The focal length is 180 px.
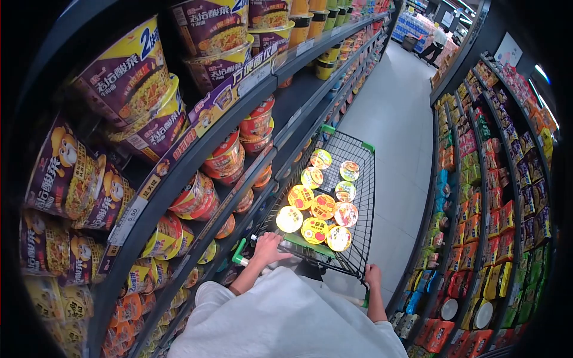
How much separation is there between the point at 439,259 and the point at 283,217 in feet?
4.891

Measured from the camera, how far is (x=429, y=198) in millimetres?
1631

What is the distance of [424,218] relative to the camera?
1545 millimetres

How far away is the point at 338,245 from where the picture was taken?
881 mm

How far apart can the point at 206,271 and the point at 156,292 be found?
0.319m

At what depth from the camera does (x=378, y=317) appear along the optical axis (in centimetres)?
37.9

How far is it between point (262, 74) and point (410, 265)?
197.9 centimetres

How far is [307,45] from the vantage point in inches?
16.11

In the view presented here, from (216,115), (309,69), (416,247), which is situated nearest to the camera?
(216,115)

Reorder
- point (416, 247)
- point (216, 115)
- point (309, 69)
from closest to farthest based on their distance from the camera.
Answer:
point (216, 115), point (309, 69), point (416, 247)

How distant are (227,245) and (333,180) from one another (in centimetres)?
80.2

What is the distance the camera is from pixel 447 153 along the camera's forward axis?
5.278 ft

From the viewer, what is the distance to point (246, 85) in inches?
12.46

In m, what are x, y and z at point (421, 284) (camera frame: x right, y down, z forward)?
(1.198, 0.873, 1.059)

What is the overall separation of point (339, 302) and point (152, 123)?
542 mm

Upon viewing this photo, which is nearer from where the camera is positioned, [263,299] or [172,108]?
[172,108]

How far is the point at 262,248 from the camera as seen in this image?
22.65 inches

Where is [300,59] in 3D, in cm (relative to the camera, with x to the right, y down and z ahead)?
(4.5, -33.9, 41.5)

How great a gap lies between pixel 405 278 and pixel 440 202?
90.5 centimetres

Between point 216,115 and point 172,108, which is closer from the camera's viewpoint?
point 172,108

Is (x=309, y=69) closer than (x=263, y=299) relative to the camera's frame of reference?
No

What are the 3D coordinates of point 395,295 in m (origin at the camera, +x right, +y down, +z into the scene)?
(1.079, 1.083, 1.263)

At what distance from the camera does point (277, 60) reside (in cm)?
35.2
